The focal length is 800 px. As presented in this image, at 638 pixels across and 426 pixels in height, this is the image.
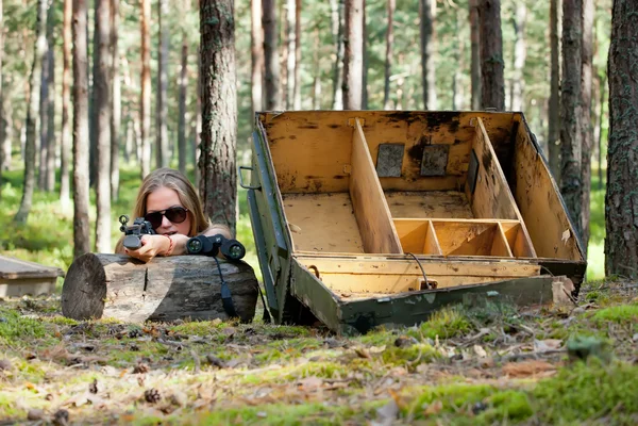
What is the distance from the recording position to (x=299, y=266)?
18.9ft

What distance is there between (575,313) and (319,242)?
11.1 feet

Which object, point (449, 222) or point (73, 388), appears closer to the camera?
point (73, 388)

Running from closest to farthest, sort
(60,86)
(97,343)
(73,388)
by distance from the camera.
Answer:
(73,388), (97,343), (60,86)

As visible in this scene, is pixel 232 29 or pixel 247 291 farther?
pixel 232 29

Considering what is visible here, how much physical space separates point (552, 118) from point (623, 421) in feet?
55.4

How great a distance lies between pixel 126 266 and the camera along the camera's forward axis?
6.48 m

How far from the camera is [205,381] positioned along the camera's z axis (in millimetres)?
4047

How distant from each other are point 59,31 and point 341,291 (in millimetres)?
28998

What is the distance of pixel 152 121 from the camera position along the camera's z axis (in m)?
67.9

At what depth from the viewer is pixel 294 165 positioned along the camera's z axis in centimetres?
820

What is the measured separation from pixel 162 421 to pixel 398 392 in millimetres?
1013

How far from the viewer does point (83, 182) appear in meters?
15.3

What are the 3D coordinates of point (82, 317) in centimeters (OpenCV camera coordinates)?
(-196, 87, 662)

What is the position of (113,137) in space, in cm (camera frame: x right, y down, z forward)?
(-670, -244, 2600)

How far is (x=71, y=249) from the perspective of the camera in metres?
18.2

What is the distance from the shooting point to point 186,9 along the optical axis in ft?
105

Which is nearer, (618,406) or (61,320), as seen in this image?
(618,406)

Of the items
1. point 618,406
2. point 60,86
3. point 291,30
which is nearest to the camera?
point 618,406

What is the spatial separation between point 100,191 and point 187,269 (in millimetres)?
10142

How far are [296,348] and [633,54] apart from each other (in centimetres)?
470

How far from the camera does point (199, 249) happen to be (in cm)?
683

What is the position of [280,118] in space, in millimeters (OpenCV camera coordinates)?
(-374, -907, 7703)
